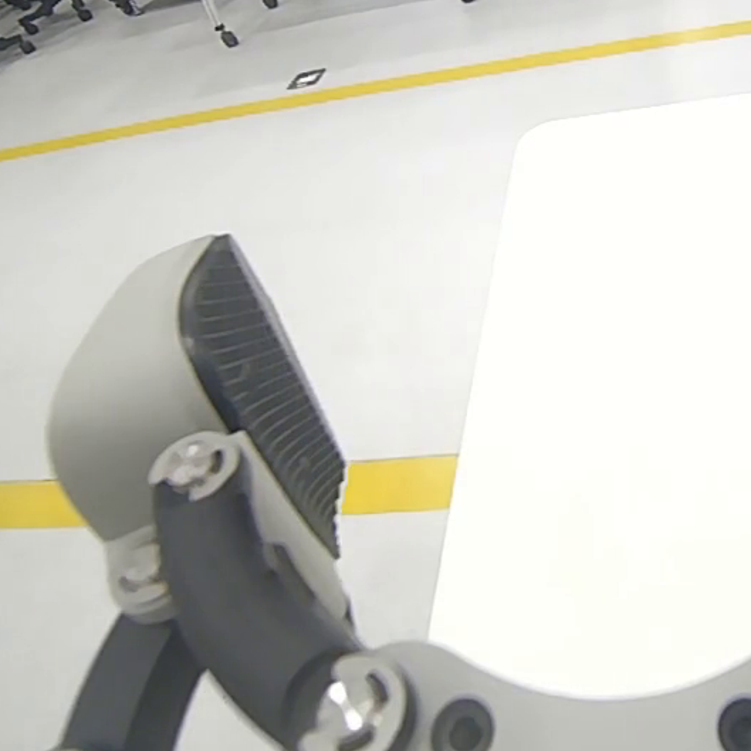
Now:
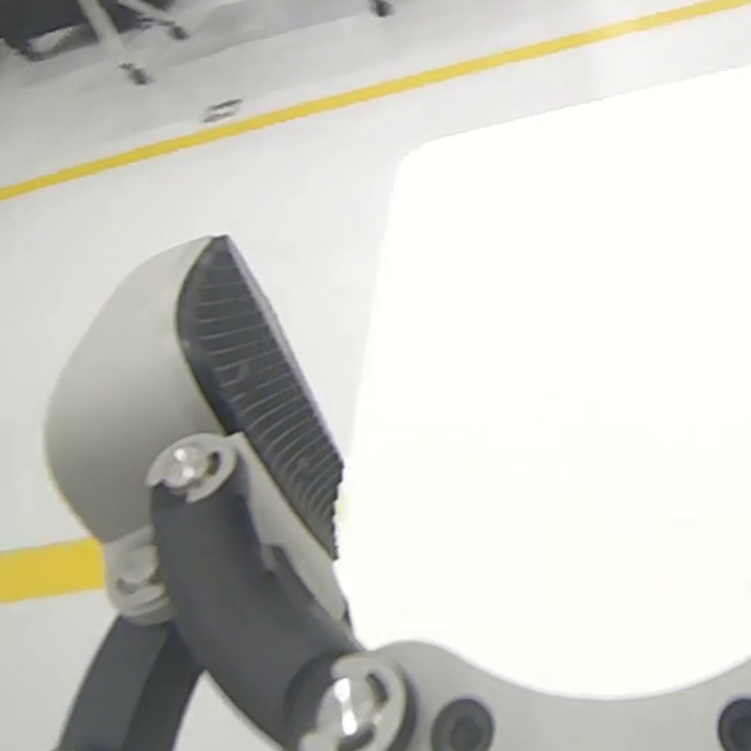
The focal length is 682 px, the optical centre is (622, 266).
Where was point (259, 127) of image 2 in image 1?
[339, 98]
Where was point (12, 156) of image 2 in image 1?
[102, 104]
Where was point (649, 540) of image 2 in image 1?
out of view
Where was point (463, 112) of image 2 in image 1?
[539, 102]
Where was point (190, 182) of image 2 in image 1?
[269, 145]
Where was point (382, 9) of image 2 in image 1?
out of view
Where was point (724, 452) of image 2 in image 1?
out of view
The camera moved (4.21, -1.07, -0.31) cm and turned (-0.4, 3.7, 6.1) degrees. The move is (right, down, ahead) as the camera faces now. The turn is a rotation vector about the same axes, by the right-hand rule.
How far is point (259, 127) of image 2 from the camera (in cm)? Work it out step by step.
In image 1: (339, 98)
Lens distortion: small
With the camera's turn undone = (339, 98) rotated by (0.4, -3.7, -6.1) degrees = (268, 122)
Shift in x = 268 − 259 = 9 px, too small to triangulate
Depth ≈ 221.1 cm
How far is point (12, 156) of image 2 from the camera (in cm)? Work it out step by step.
In image 1: (102, 104)
Lens distortion: too large to triangulate
Depth ≈ 253.3 cm
